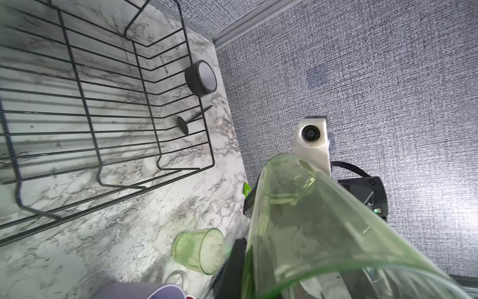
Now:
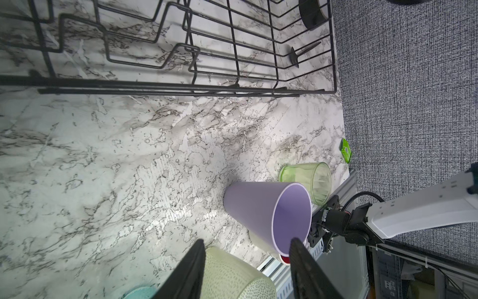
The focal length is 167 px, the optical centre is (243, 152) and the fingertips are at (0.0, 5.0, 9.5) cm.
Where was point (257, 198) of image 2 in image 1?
out of view
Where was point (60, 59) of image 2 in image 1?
out of view
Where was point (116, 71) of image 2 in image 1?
out of view
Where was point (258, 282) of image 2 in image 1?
out of view
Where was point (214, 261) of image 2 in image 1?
out of view
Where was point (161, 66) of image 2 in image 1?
out of view
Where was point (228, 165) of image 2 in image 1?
[91, 270]
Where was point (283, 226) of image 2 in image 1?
out of view
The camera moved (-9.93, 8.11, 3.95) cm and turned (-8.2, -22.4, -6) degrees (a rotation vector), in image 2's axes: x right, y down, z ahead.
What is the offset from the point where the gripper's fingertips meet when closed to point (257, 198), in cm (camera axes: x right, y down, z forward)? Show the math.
Same point in image 1: out of view, so can't triangulate
Depth ≈ 22.3 cm
Right of the camera ≈ 1.8 cm
Down from the camera ≈ 5.7 cm
Offset = (right, down, depth) − fingertips = (1.8, 5.7, 22.3) − (0.0, 5.0, 9.5) = (1.8, 0.7, 12.8) cm
Would closing now pinch that exact spot? no
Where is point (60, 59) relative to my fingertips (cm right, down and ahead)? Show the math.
Same point in image 1: out of view, so can't triangulate
Depth ≈ 17.0 cm
Right of the camera ≈ -18.7 cm
Down from the camera ≈ -8.9 cm
Offset = (right, down, depth) − fingertips = (-18.7, -8.9, 17.0) − (0.0, 5.0, 9.5) = (-18.7, -13.9, 7.5) cm
Would closing now pinch that exact spot? no
